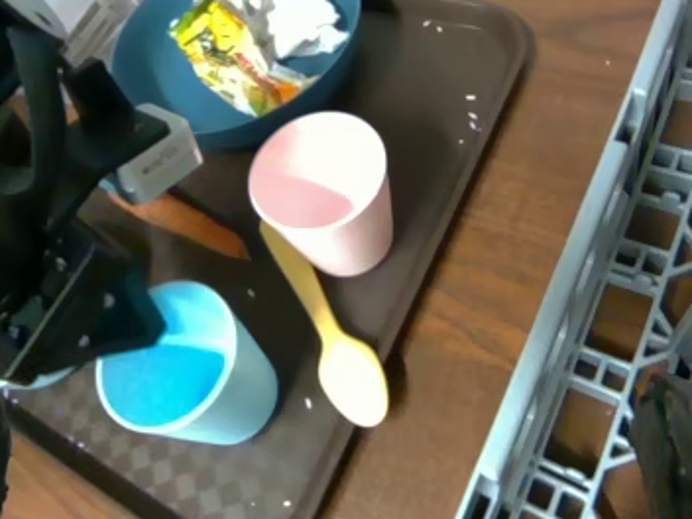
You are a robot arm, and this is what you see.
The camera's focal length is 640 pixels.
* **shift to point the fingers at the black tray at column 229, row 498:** left: 4.5 centimetres and down: 22.7 centimetres
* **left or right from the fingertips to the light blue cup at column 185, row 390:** left
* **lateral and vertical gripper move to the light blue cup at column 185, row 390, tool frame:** left: 6.6 centimetres and down: 16.1 centimetres
